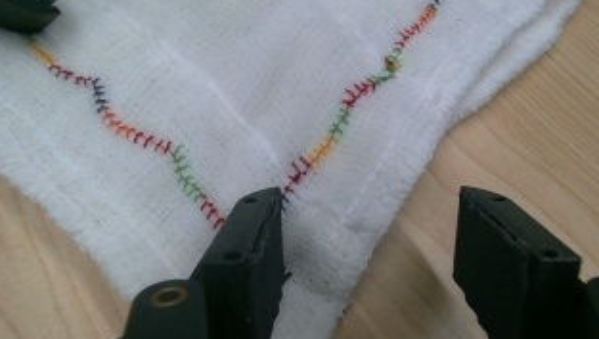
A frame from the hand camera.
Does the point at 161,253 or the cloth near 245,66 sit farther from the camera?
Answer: the cloth near 245,66
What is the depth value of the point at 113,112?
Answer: 4.2 in
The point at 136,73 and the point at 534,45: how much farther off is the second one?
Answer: 1.3 in
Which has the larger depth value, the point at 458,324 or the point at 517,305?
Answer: the point at 458,324
